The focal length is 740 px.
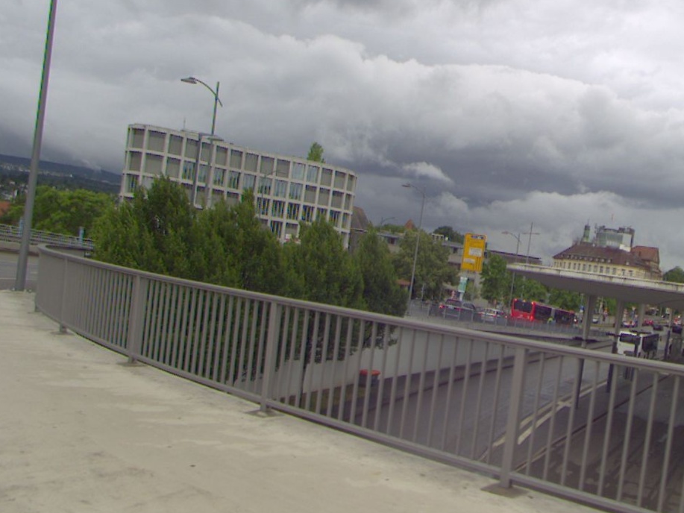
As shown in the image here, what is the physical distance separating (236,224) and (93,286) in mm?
17373

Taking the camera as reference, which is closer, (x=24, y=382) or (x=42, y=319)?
(x=24, y=382)

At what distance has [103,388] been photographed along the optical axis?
7.20 meters

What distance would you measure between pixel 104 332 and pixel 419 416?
2819 centimetres

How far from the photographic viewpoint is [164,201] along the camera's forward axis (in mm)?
20874

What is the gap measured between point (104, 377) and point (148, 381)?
1.47 ft

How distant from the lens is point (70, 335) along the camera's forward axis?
34.3 ft

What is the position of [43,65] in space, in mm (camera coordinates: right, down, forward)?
(-5736, -3590, 16224)

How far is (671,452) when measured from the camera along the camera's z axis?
33.3 meters

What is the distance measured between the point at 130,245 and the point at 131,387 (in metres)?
12.7

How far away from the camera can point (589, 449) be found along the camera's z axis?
107 ft

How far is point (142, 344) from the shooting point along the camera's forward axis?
329 inches

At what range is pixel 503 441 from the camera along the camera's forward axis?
105 feet

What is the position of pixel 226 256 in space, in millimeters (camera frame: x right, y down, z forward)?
(-3080, 36, 21569)

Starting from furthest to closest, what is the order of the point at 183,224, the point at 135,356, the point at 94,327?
1. the point at 183,224
2. the point at 94,327
3. the point at 135,356

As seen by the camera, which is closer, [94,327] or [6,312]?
[94,327]

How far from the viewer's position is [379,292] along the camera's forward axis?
36.5 metres

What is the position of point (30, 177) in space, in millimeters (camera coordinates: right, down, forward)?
(-6056, -1490, 16306)

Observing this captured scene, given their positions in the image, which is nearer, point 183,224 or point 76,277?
point 76,277

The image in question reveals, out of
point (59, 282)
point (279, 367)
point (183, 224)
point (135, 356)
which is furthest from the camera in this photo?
point (183, 224)

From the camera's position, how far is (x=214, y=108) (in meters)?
32.3

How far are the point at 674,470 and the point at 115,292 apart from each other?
2843 centimetres

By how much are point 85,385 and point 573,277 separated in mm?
28141
